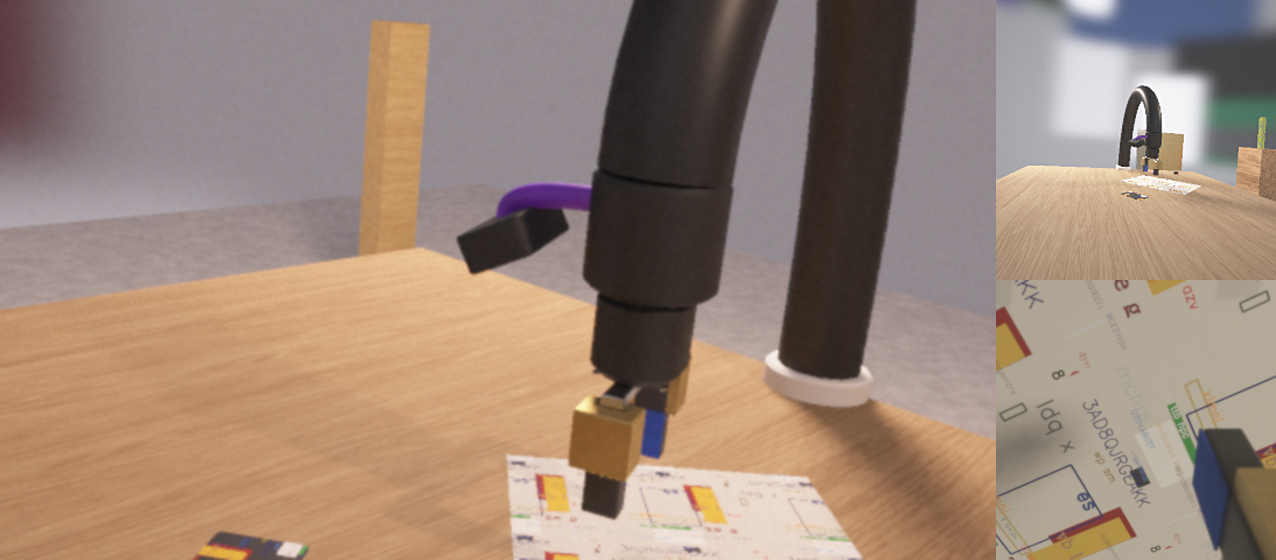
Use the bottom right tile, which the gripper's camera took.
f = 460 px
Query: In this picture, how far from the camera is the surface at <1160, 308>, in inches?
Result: 6.5 in
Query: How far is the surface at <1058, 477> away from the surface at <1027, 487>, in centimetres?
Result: 1.4 cm
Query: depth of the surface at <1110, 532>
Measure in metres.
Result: 0.210 m
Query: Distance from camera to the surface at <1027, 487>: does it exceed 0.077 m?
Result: yes
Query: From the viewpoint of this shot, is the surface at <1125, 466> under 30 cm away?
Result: yes
